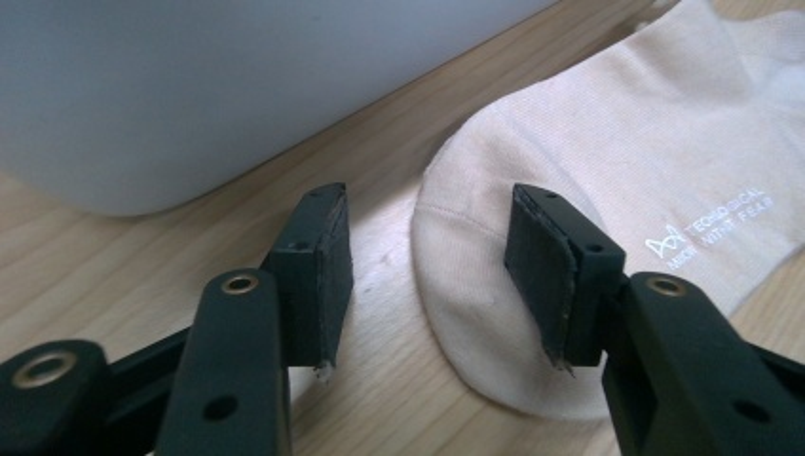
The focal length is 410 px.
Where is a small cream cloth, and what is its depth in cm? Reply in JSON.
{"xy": [657, 133], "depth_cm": 14.2}
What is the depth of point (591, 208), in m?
0.117
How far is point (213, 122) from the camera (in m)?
0.092
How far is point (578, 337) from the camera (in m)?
0.076
